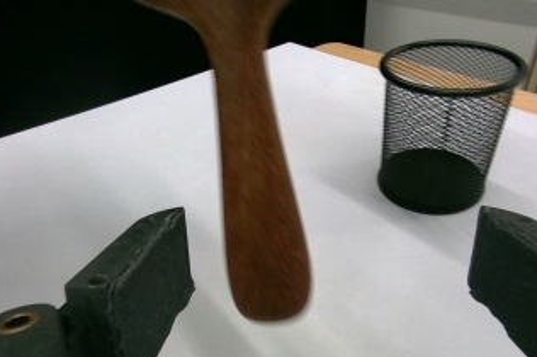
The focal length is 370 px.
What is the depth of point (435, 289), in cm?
22.3
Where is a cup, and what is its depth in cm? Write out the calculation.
Location: (452, 77)
Endpoints: (449, 214), (454, 42)
Size in the image = √((454 − 449)² + (214 − 42)²) = 172 px
Real size ≈ 12.4 cm
Distance from the camera = focal length × real size ÷ size in the image = 370 × 12.4 ÷ 172 = 26.7 cm
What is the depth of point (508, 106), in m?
0.234
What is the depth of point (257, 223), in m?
0.110
